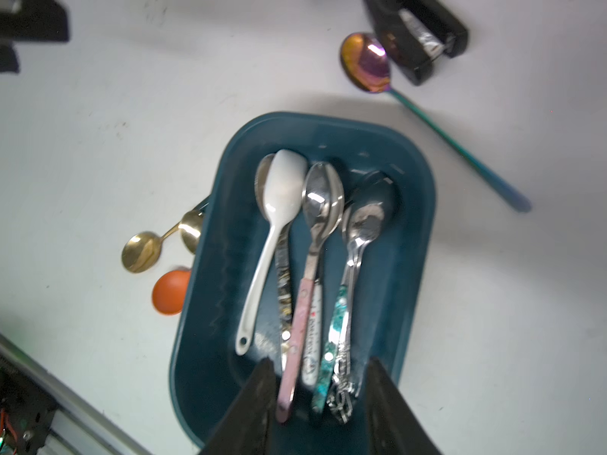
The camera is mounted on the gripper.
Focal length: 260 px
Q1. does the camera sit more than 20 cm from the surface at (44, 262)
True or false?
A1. True

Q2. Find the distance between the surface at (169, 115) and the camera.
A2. 29.9 cm

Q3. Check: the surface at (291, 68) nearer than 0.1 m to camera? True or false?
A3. False

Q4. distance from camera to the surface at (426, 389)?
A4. 20.9 cm

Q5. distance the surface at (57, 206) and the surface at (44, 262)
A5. 6.8 cm

